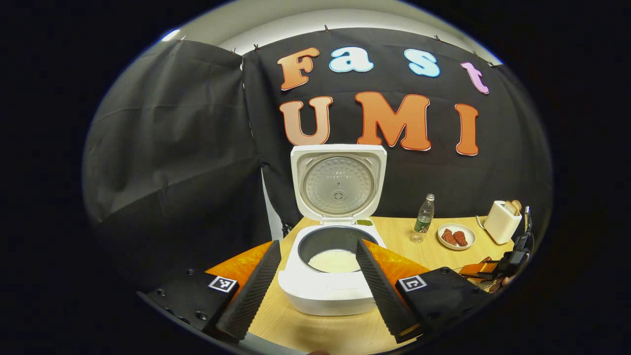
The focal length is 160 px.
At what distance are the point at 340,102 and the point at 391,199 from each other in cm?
60.3

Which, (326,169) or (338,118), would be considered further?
(338,118)

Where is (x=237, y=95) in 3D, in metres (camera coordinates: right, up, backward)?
(-0.508, 0.626, -0.810)

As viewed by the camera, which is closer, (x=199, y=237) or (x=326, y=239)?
(x=326, y=239)

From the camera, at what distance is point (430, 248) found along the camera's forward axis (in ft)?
1.408

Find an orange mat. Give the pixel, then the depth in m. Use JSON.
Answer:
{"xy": [243, 261], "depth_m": 0.097}

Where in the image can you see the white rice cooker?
(325, 290)

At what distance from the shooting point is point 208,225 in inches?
24.47

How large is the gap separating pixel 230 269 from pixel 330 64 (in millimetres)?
959

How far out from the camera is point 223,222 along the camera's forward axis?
72.1 centimetres

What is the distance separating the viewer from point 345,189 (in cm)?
41.8

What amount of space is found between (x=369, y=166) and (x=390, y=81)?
56.2 cm

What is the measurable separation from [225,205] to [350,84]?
96.5cm

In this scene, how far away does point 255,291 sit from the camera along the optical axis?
0.231ft

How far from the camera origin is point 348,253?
0.454m

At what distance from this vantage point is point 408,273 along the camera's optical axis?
0.236ft

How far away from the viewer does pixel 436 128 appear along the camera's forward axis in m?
0.518

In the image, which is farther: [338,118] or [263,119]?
[263,119]

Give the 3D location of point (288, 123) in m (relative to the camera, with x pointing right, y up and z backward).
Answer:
(-0.156, 0.378, -0.872)
